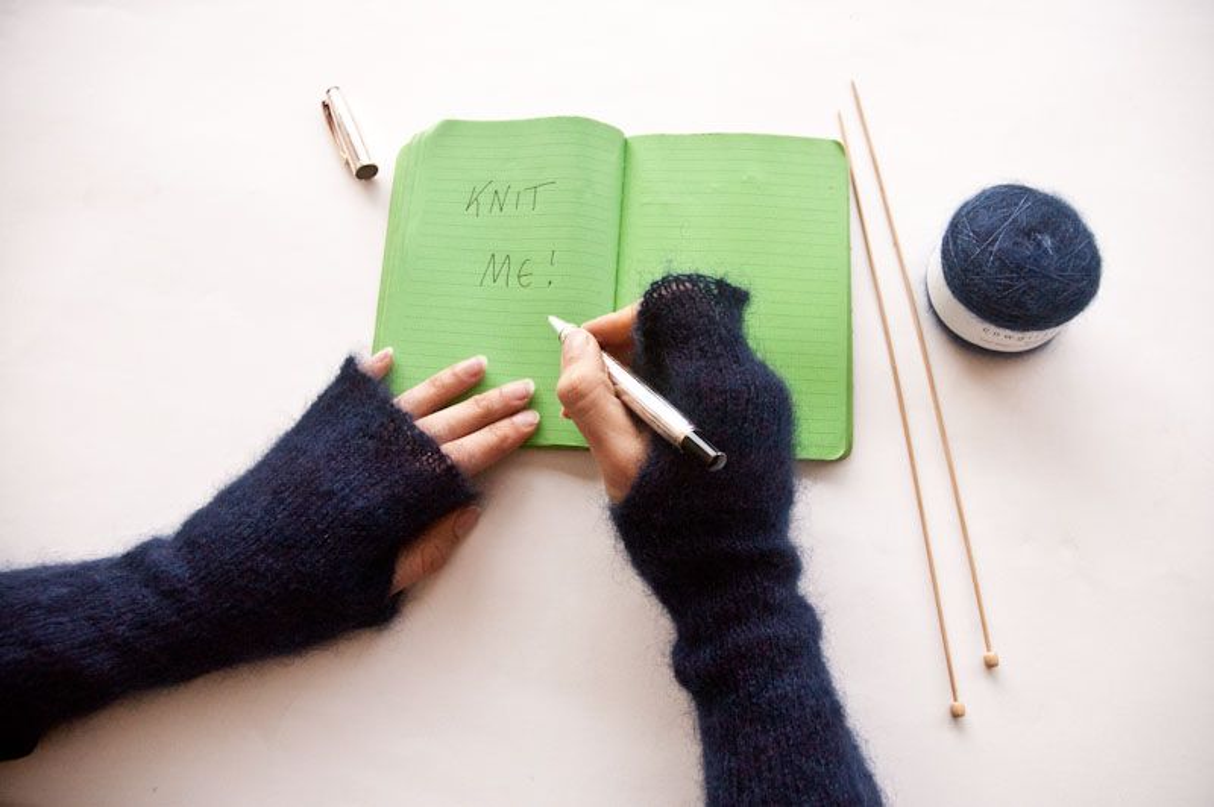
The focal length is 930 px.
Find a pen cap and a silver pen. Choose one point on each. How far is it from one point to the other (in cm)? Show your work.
Pen cap: pixel (346, 134), depth: about 59.3 cm
Silver pen: pixel (653, 408), depth: about 46.5 cm
Offset in the image plane: about 25.7 cm
Depth offset = 59.3 - 46.5 = 12.8 cm
Distance = sqrt(offset in the image plane^2 + depth offset^2) = sqrt(25.7^2 + 12.8^2) = 28.7 cm
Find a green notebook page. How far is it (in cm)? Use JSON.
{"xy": [500, 249], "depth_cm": 56.4}
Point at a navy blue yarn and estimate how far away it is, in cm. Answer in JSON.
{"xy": [1020, 258], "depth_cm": 47.7}
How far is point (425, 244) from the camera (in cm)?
57.0
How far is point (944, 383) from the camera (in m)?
0.55
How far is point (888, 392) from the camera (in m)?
0.55
